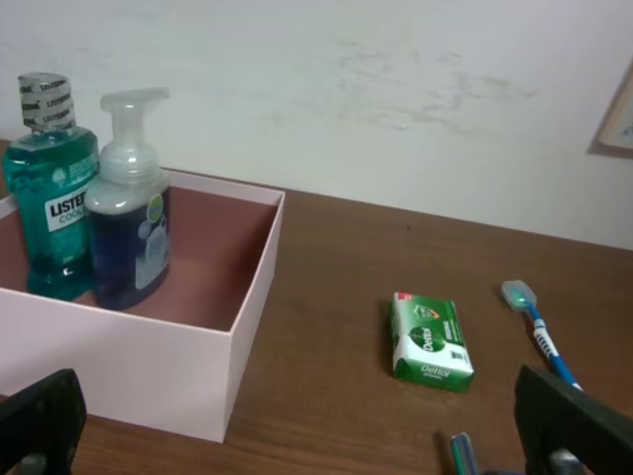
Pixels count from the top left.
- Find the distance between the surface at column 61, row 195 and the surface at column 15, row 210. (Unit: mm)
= 42
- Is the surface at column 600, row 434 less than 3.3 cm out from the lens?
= No
